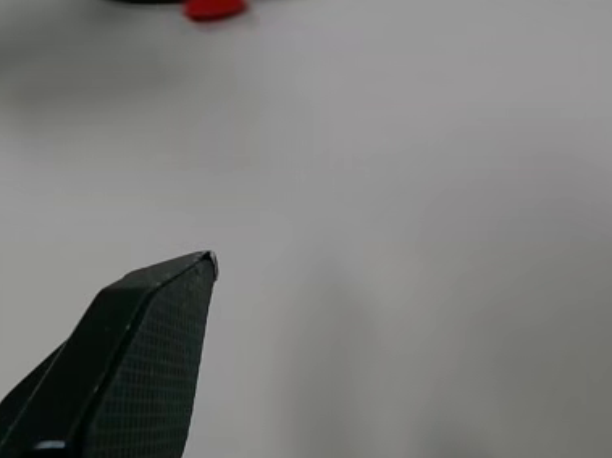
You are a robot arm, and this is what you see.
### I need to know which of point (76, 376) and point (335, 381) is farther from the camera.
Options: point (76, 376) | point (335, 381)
point (335, 381)

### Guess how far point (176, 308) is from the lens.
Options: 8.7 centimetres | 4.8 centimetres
8.7 centimetres

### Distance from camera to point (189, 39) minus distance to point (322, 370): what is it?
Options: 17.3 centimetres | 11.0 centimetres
11.0 centimetres

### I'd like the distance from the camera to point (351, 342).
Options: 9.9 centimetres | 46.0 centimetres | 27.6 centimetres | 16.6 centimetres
16.6 centimetres

